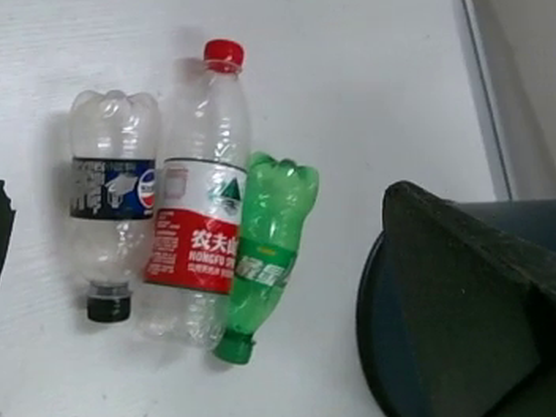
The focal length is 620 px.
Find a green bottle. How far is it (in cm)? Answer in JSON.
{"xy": [280, 199], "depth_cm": 46.8}
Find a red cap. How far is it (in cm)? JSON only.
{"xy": [220, 52], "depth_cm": 47.8}
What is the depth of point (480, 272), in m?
0.093
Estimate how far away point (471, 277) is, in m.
0.097
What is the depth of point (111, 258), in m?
0.409
